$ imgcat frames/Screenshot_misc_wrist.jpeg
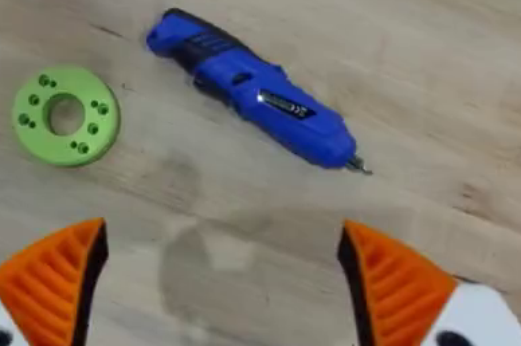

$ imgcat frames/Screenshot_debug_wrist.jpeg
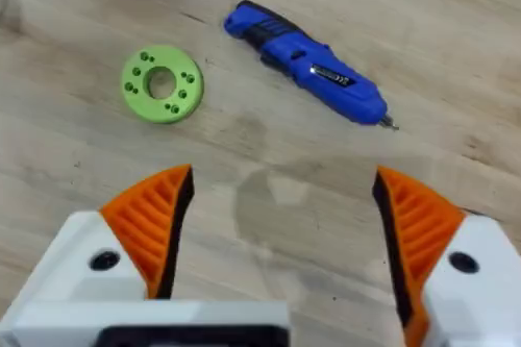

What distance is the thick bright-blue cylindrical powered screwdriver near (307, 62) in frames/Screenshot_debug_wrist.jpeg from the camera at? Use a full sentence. As far as I can tell, the thick bright-blue cylindrical powered screwdriver near (307, 62) in frames/Screenshot_debug_wrist.jpeg is 16.0 inches from the camera.
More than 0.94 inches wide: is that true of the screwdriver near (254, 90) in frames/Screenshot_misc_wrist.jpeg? yes
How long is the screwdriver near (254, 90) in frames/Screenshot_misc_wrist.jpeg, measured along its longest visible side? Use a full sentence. The longest measurement of the screwdriver near (254, 90) in frames/Screenshot_misc_wrist.jpeg is around 8.6 inches.
